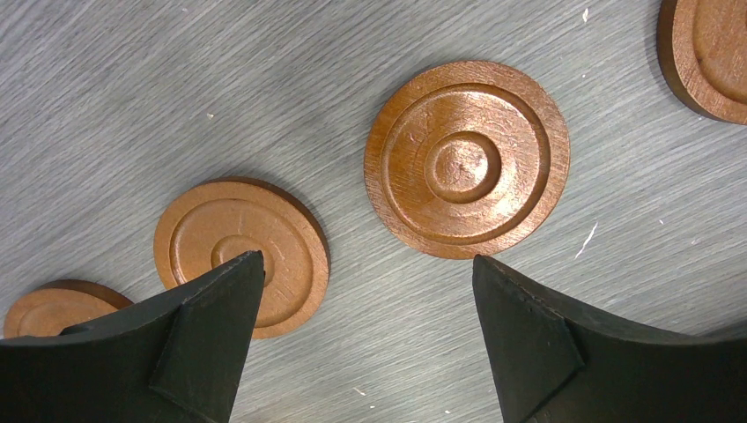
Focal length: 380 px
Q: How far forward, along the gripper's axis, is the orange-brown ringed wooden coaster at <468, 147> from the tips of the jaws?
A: Around 7.7 cm
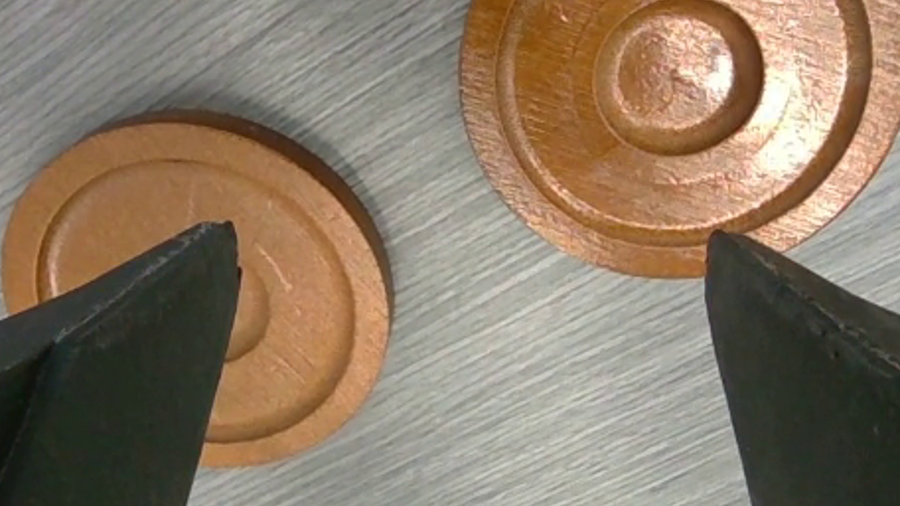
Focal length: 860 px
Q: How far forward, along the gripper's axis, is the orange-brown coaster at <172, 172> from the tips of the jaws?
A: Around 5.6 cm
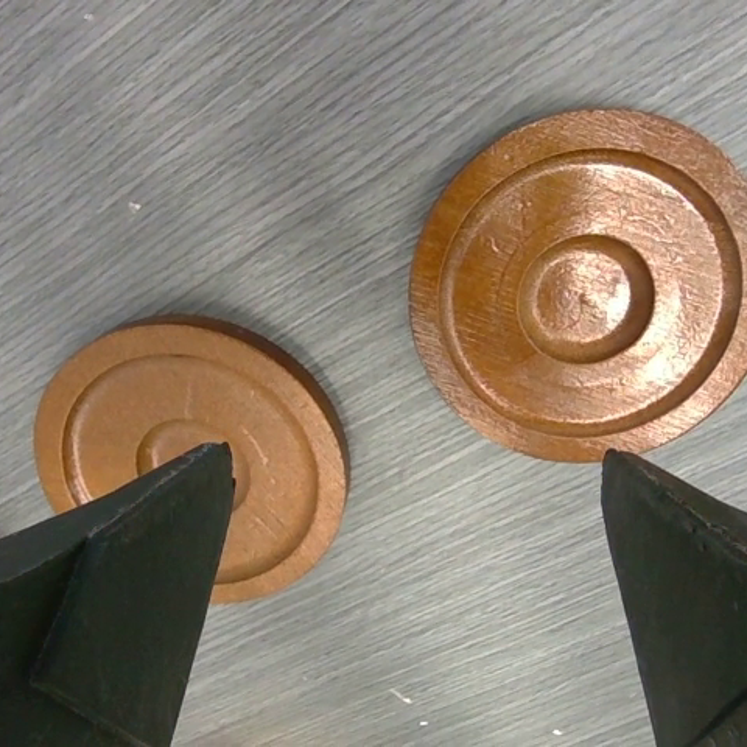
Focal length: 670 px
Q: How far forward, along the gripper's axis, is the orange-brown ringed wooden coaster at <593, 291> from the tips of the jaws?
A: Around 7.0 cm
